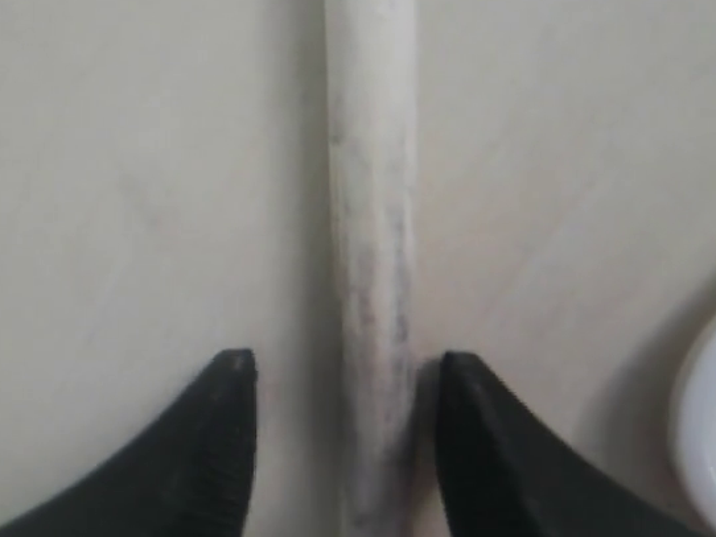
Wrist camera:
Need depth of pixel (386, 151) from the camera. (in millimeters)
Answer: approximately 103 millimeters
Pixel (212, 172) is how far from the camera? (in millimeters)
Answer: approximately 112 millimeters
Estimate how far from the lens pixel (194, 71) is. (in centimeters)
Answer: approximately 11 centimeters
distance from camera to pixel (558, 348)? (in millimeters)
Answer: approximately 121 millimeters
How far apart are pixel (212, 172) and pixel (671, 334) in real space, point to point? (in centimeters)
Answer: approximately 9 centimeters
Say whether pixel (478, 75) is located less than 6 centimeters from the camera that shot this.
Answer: no
